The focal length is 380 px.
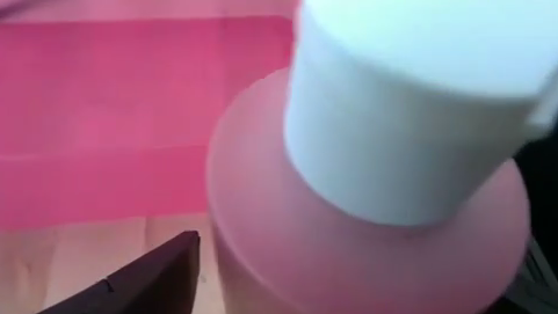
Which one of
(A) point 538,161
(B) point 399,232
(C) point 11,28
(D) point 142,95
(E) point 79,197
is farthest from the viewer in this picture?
(A) point 538,161

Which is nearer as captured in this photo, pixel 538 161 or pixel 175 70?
pixel 175 70

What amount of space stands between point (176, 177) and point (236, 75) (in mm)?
122

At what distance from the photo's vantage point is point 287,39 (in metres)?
0.287

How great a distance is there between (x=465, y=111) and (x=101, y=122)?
0.227 m

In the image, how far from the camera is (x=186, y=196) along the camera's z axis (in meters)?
0.176

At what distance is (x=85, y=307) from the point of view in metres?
0.060

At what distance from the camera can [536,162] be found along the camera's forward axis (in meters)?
0.483

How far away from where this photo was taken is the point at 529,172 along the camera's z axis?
48.3cm

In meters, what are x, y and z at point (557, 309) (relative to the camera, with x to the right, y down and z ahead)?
(0.047, 0.026, 0.062)

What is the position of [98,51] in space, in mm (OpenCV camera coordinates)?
(-126, -73, 262)

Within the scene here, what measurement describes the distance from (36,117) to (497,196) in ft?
0.806

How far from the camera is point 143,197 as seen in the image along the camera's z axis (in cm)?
17.1

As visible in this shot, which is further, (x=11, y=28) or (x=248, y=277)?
(x=11, y=28)

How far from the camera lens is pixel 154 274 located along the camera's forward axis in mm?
74

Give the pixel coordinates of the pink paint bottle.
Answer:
[359,280]

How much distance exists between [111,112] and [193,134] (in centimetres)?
5.4

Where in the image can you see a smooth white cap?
(427, 84)

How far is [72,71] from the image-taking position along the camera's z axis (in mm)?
249
